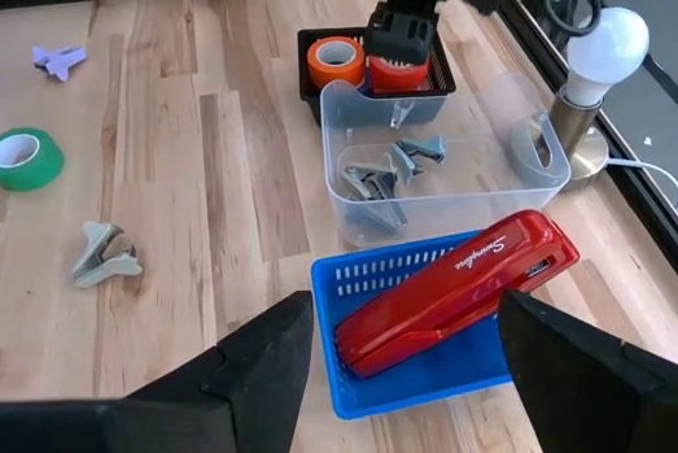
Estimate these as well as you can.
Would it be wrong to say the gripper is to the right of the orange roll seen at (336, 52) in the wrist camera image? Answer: No
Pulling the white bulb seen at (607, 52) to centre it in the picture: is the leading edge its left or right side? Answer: Left
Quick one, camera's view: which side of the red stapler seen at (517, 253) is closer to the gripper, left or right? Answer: Left
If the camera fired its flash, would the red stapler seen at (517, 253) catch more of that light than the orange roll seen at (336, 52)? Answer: Yes
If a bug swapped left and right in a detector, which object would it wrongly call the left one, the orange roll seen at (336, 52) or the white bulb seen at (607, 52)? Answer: The white bulb
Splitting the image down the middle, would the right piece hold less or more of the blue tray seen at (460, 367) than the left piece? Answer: More
